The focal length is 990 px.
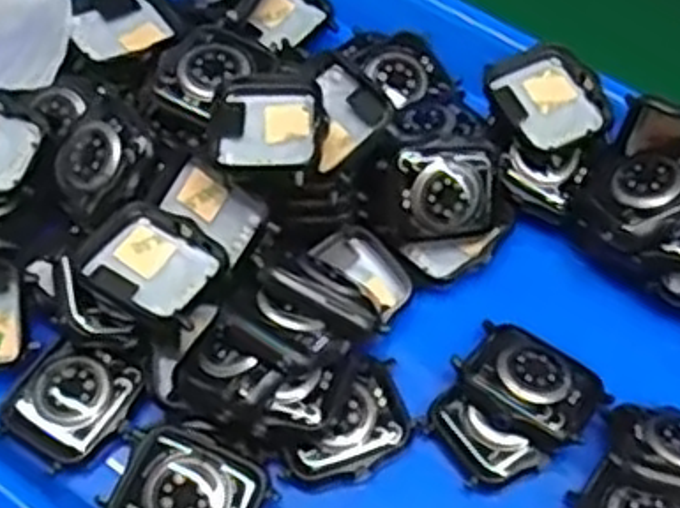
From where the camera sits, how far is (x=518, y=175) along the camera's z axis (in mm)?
359

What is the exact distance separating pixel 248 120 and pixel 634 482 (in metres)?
0.173

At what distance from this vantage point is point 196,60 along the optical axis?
0.356m

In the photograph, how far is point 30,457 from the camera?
321 millimetres

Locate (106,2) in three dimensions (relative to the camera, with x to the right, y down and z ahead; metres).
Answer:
(-0.091, -0.098, 0.396)

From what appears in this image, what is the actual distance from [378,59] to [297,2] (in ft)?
0.187

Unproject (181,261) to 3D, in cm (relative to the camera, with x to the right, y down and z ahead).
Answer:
(-5.3, 0.3, 33.6)

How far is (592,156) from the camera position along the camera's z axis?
0.358 meters

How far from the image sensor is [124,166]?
13.58 inches

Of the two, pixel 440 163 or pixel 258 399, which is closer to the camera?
pixel 258 399

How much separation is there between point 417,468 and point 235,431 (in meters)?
0.062

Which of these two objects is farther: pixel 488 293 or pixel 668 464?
pixel 488 293

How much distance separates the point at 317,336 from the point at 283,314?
13 millimetres

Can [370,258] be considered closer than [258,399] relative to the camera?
No

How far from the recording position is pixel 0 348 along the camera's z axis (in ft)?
1.117

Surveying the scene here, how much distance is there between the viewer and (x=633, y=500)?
293 mm

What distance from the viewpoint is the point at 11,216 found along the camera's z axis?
0.358 metres

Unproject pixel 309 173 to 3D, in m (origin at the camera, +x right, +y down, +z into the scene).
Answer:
(-0.010, -0.026, 0.325)

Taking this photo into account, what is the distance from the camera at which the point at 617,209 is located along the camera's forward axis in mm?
335

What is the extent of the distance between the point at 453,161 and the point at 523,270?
0.166ft

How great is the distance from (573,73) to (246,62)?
120 millimetres
